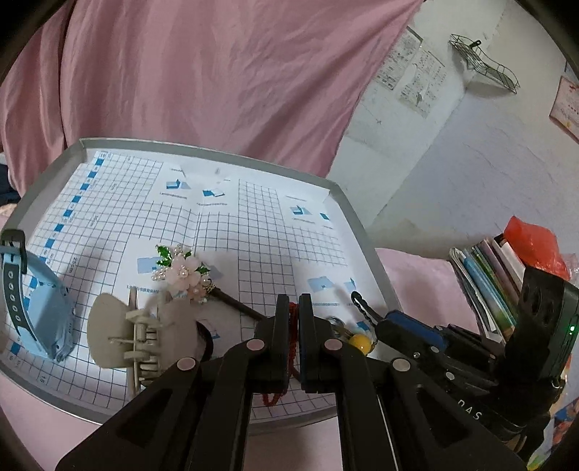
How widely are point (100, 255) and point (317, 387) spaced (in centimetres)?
18.1

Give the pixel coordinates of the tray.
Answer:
(50, 170)

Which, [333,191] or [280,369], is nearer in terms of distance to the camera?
[280,369]

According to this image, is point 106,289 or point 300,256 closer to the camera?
point 106,289

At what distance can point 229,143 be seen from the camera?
1.968 feet

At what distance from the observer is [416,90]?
607mm

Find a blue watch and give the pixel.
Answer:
[43,311]

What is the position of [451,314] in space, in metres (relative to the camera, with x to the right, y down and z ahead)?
(0.248, 0.108, 0.266)

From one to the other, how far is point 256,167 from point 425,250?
92.7 cm

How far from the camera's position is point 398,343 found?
142 millimetres

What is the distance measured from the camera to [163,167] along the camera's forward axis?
8.46 inches

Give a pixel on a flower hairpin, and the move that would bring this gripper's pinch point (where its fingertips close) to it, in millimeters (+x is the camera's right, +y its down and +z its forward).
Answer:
(184, 276), offset (-76, -11, 16)

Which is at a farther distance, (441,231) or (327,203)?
(441,231)

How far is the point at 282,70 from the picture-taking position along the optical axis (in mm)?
449

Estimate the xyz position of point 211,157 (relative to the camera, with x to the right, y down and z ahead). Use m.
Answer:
(-0.093, -0.102, 0.236)

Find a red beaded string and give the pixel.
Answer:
(292, 347)

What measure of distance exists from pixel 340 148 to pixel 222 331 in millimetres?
802

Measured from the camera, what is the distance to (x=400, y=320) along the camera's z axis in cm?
16.2

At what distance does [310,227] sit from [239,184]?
0.099 m

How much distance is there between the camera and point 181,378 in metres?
0.057

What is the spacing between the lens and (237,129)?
22.33 inches
